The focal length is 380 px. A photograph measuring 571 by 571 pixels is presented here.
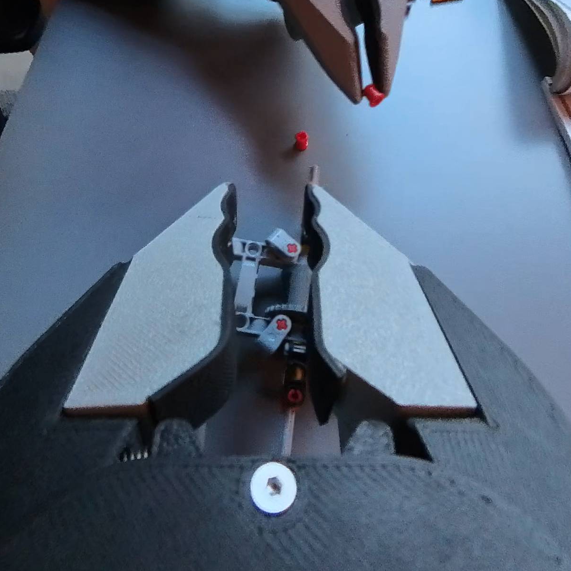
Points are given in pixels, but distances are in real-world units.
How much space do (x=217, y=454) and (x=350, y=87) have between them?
0.533 ft

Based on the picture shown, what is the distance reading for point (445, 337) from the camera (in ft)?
0.26

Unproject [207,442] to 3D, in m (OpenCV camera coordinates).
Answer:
(-0.032, 0.060, 0.166)

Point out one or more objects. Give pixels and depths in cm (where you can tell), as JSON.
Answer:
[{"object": "grey table", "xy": [132, 84], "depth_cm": 22.9}, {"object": "grey brick assembly", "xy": [262, 287]}, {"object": "small red bush", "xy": [373, 94], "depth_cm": 15.7}, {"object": "thin axle", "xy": [313, 171], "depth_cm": 19.4}]

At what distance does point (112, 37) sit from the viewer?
245 mm

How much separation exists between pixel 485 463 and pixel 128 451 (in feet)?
0.18

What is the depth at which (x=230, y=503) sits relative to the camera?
0.175 feet

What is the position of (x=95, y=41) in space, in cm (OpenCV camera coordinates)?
(-13.8, -17.7, 24.4)

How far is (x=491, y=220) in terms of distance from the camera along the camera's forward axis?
19.2cm

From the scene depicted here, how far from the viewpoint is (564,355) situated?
0.17 metres

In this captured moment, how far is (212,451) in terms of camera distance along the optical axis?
166mm

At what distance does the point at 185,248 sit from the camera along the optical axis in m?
0.10

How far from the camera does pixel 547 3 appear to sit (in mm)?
207
